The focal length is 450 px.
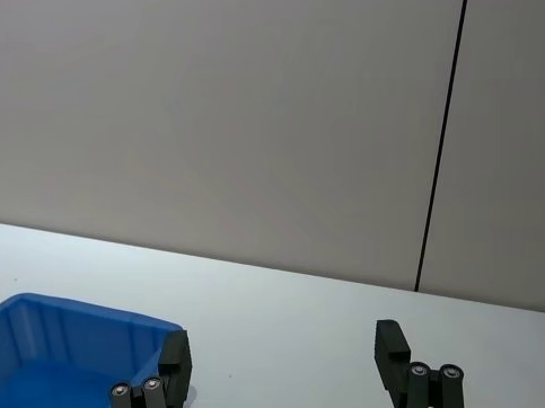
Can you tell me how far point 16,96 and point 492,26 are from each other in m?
0.63

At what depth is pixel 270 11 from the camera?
525mm

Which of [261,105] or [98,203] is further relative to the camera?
[98,203]

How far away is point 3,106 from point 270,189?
16.76 inches

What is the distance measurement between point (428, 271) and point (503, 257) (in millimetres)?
90

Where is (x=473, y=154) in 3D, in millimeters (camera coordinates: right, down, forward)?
(229, -56, 509)

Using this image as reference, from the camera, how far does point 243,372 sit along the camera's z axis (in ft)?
1.39

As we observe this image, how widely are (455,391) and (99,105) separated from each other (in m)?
0.61

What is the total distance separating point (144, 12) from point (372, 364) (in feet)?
1.63

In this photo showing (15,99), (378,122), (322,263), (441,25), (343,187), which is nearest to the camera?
(441,25)

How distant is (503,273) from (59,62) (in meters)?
0.65

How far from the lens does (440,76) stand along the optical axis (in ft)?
1.62

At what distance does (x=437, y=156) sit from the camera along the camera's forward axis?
0.53 metres

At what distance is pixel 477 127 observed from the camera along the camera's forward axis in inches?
19.66

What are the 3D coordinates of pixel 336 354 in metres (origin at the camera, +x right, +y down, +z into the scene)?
(0.067, 0.156, 0.452)

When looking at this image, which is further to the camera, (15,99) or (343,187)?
(15,99)

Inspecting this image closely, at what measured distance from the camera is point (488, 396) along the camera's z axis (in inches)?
15.79

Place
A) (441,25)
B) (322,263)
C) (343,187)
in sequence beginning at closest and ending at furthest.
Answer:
(441,25) → (343,187) → (322,263)

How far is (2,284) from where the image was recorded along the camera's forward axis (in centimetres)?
56.0

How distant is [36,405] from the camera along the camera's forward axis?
37.2 centimetres

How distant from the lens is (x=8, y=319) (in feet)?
1.30

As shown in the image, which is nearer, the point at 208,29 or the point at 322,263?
the point at 208,29

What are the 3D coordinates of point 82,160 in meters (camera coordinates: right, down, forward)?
(-0.281, -0.064, 0.659)
